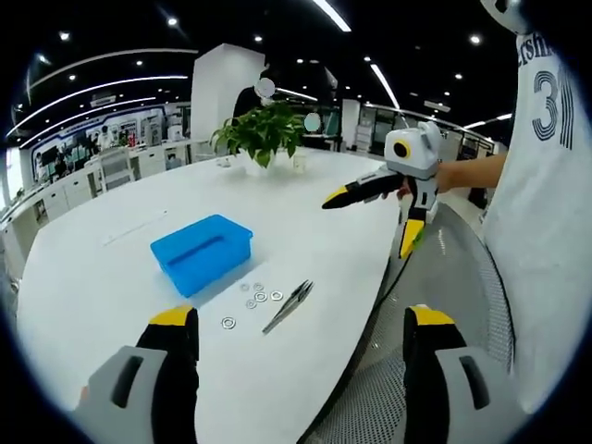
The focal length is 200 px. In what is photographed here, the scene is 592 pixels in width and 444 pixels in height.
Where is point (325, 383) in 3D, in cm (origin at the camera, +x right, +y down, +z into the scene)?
(3.1, 18.3, 16.5)

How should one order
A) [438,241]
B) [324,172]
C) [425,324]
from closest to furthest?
[425,324]
[438,241]
[324,172]

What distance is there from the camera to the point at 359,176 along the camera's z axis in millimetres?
1002

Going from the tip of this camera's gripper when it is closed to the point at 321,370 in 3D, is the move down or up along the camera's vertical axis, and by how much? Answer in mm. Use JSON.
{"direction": "down", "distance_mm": 116}

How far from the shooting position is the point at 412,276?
30.6 centimetres

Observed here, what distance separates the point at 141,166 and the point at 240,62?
228.9 cm

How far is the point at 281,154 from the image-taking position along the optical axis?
1.42 metres

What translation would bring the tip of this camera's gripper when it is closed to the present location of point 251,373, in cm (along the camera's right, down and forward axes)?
(-5.7, 11.5, 5.6)

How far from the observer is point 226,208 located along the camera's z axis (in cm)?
54.2

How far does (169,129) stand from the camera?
8.236ft

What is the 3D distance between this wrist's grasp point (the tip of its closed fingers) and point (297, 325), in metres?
0.15

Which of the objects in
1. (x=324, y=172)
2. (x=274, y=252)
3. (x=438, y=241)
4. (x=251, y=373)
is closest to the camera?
(x=251, y=373)

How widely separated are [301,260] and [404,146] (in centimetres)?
26.5

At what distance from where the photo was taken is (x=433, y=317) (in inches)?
3.02

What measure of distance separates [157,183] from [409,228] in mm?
971

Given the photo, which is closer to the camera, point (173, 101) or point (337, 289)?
point (337, 289)

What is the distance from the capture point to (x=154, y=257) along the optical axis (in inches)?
12.65

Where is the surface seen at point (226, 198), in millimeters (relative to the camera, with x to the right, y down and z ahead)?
(-235, -81, 608)

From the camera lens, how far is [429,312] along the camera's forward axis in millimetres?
82

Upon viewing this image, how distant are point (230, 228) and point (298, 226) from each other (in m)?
0.17

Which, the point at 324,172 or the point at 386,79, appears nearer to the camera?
the point at 324,172

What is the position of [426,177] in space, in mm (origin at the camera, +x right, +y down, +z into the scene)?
(180, -64, 223)

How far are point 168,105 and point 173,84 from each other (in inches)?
22.96

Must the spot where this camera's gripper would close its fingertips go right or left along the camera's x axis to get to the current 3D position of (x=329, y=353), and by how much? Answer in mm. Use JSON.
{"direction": "right", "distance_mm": 36}

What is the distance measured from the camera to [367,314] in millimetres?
257

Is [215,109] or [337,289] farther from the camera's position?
[215,109]

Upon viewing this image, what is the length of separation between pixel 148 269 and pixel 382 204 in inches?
28.24
